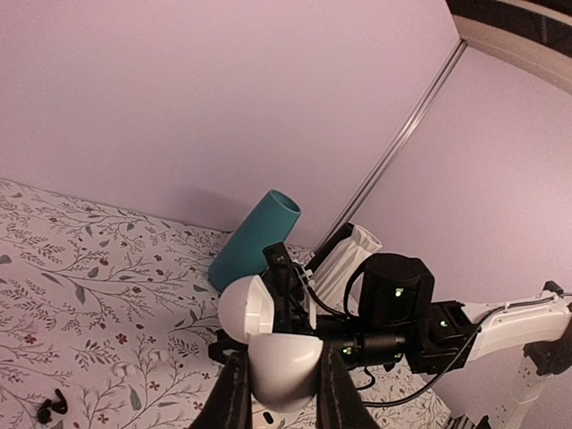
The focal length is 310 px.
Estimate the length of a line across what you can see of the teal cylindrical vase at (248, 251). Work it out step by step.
Physical size: about 22.3 cm
Endpoints: (219, 290), (289, 198)
Size in the image = sqrt((289 - 219)^2 + (290 - 198)^2) = 116 px
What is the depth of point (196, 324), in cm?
45.9
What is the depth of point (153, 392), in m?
0.309
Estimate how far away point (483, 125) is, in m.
0.768
